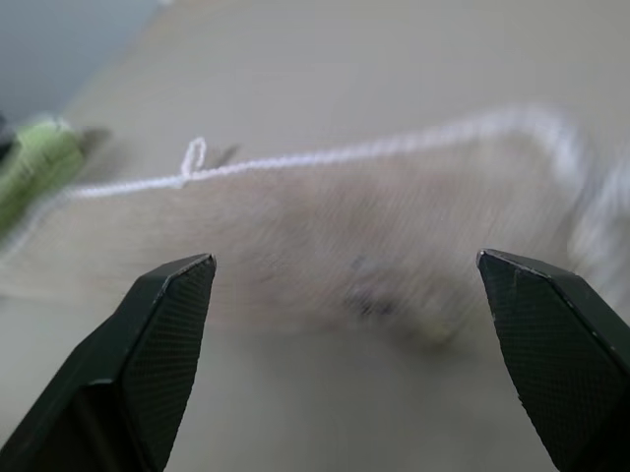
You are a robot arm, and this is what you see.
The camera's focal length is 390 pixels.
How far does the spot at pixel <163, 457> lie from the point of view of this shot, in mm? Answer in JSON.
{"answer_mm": 68}

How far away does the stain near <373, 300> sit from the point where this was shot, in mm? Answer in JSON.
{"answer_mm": 153}

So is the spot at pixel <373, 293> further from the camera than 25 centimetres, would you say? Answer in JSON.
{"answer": false}

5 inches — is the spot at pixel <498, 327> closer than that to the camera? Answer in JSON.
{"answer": true}

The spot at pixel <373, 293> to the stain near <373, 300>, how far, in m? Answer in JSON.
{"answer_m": 0.003}

